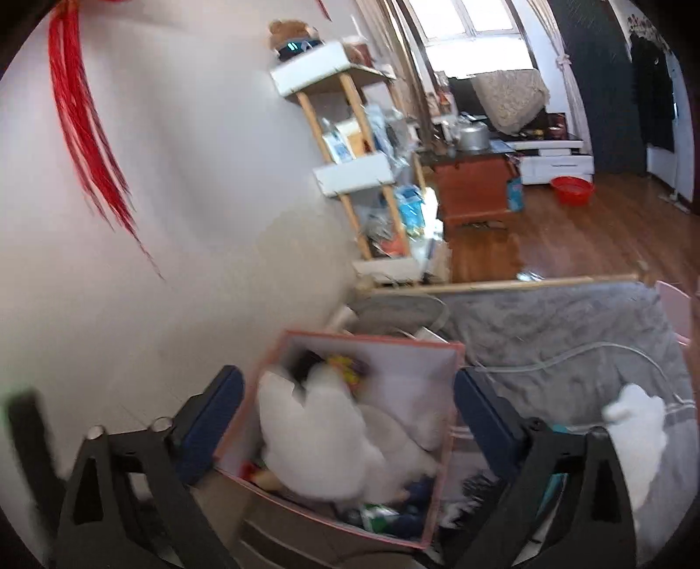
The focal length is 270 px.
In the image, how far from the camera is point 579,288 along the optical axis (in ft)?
1.52

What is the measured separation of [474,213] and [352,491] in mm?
1546

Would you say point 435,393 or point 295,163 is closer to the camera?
point 435,393

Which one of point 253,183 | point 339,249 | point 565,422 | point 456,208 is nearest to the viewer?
point 565,422

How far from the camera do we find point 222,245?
448 mm

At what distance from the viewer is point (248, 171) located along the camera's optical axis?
1.657ft

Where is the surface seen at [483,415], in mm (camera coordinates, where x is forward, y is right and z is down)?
(82, 49, 41)

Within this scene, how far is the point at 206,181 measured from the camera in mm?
413

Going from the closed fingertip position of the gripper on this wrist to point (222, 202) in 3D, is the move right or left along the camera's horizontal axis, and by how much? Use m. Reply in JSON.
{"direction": "left", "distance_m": 0.237}

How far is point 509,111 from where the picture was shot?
4.815ft

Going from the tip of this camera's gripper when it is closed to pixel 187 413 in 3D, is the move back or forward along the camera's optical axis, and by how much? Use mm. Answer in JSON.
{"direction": "back", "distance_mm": 52}

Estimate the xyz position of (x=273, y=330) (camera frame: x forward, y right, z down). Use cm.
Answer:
(54.8, -15.5, 6.4)

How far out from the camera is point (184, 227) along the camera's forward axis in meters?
0.37

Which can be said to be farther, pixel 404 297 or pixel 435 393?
pixel 404 297

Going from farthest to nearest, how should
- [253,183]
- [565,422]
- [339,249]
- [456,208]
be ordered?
1. [456,208]
2. [339,249]
3. [253,183]
4. [565,422]

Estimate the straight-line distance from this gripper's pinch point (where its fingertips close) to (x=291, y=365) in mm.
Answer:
416

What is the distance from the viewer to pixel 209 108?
0.39 m

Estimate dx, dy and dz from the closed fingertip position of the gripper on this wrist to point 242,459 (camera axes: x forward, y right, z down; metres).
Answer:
(0.242, -0.177, 0.229)

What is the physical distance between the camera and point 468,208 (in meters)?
1.42

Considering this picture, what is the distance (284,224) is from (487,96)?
209.0cm

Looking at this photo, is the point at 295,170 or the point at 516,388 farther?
the point at 295,170

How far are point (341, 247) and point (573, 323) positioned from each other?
656 mm

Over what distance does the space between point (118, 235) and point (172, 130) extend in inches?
8.42

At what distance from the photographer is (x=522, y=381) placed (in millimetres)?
396

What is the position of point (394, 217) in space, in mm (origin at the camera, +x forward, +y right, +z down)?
(751, 136, -238)

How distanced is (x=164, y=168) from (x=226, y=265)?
0.695ft

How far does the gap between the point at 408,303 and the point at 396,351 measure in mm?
254
